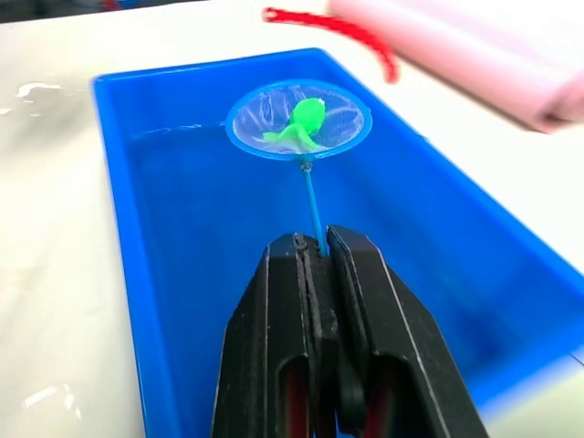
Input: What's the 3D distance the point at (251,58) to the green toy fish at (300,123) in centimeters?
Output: approx. 13.7 centimeters
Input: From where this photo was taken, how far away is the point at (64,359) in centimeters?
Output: approx. 19.4 centimeters
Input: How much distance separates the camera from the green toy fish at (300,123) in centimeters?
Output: approx. 17.9 centimeters
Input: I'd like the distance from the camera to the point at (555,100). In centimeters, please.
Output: approx. 34.4 centimeters
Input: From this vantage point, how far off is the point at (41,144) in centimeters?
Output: approx. 32.1 centimeters
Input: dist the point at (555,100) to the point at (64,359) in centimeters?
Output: approx. 45.2 centimeters
